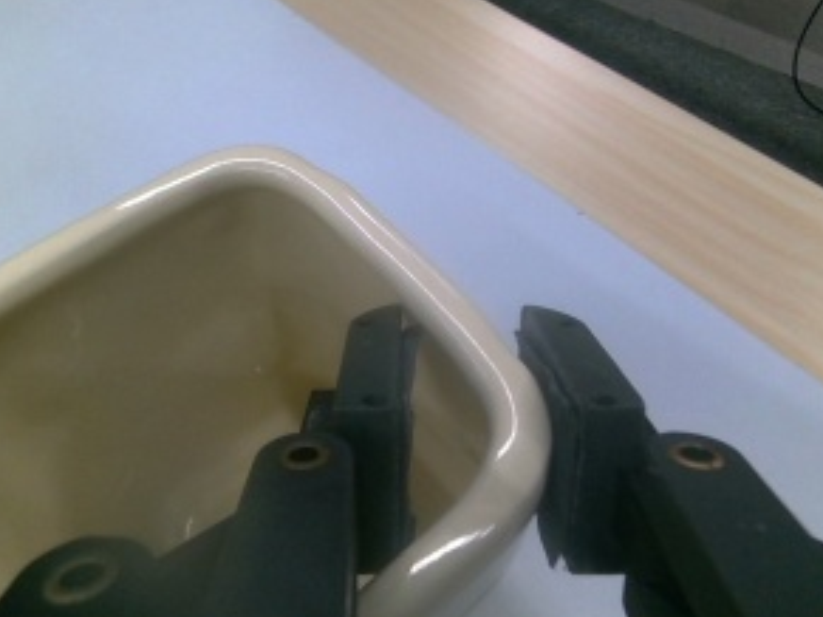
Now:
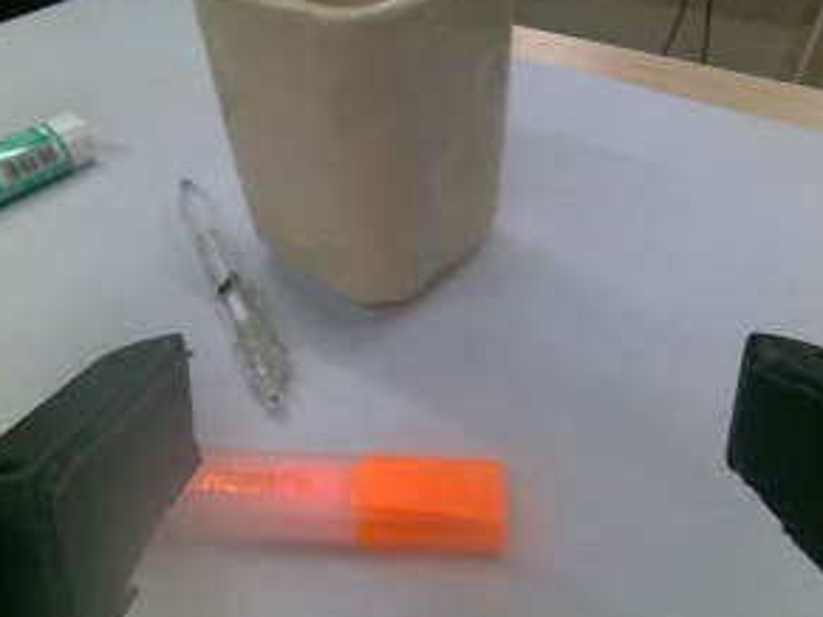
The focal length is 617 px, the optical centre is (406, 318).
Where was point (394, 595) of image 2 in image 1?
out of view
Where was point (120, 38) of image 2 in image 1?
[45, 53]
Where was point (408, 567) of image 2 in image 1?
out of view
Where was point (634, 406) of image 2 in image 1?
out of view
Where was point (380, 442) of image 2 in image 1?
out of view
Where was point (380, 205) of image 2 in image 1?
out of view
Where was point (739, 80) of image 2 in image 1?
out of view
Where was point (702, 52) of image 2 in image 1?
out of view
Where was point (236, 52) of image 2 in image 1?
out of view
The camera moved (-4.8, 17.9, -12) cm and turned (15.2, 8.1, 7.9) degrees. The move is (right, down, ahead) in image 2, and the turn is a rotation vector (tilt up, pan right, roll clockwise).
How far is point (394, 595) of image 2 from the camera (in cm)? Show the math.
Same point in image 1: out of view, so can't triangulate
Depth ≈ 15.7 cm
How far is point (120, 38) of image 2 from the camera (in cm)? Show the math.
Same point in image 1: (45, 53)
Lens distortion: small
Without the rotation = (45, 53) rotated by (-15.2, -8.1, -7.9) degrees = (-77, 272)
Parallax in y = 272 − 38 = 234 px
Pixels from centre = 272 − 318 = -46 px
Depth = (focal length × move down − pixels from centre × move ahead) ÷ parallax = (617 × 17.9 − (-46) × (-12)) ÷ 234 = (11044.3 − 552) ÷ 234 = 10492.3 ÷ 234 = 44.8 cm
